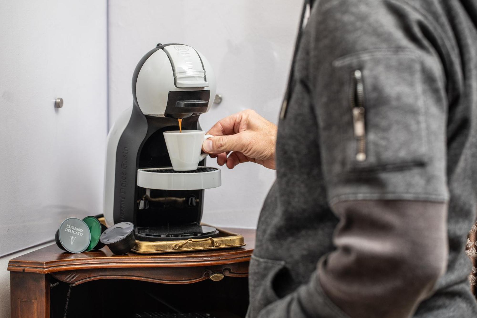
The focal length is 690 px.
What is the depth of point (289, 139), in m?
0.718
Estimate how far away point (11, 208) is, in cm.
109.2
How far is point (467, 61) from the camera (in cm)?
68.1
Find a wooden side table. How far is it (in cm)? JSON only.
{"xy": [116, 267], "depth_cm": 102.8}
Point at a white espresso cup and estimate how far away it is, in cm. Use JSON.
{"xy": [185, 148], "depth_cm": 106.8}
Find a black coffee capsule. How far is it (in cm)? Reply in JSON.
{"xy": [73, 236], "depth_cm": 105.7}
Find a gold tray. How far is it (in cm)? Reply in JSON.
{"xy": [191, 244], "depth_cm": 107.0}
